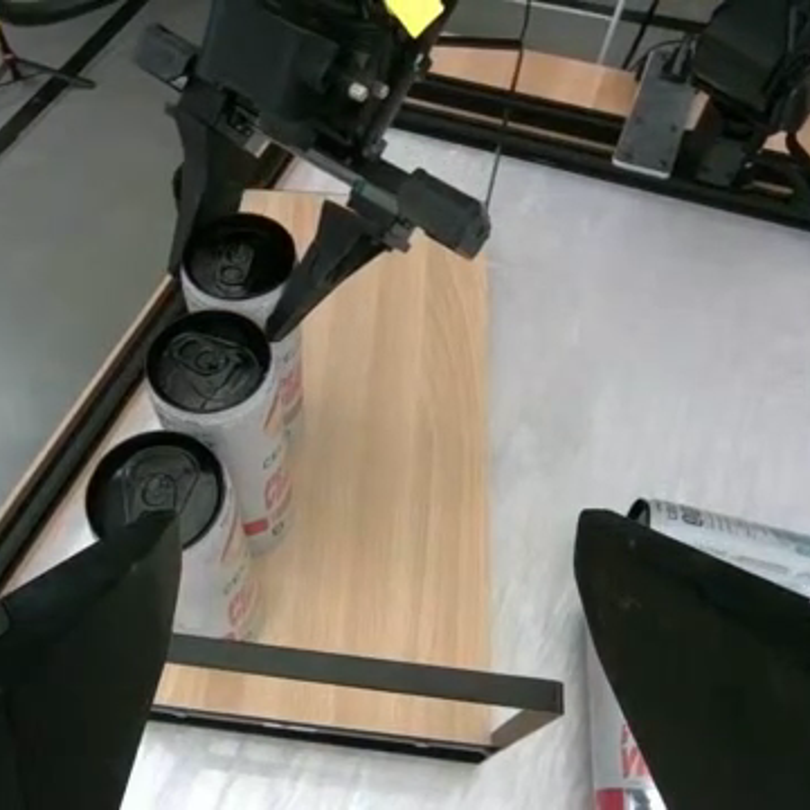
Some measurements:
How much reach is still needed along the approach axis to get level with the white canned beverage at pixel (205, 361) in cm? Tell me briefly. 20.7 cm ahead.
Operator check: the white canned beverage at pixel (205, 361) left or right of TCP? Tell me briefly. Left, as far as I can tell.
